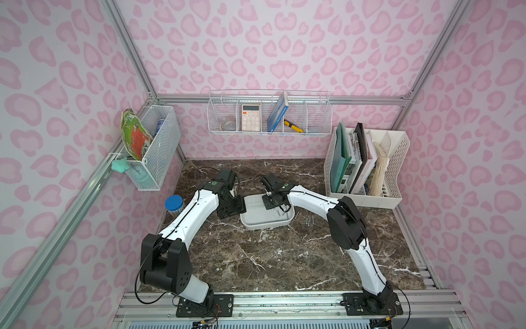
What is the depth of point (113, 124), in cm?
73.5
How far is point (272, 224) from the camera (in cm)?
90.0
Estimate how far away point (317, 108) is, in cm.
102.8
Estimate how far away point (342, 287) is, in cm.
79.0
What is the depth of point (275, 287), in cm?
79.3
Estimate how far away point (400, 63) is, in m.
0.870
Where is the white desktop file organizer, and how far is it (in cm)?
(363, 167), 83.5 cm
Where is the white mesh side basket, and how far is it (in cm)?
(148, 173), 74.5 cm
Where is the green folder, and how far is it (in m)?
(340, 161), 0.816 m
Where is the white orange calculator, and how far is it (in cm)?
(250, 113), 96.7 cm
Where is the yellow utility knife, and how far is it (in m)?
(288, 123), 1.002 m
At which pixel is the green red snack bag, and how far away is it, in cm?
(136, 138), 77.3 cm
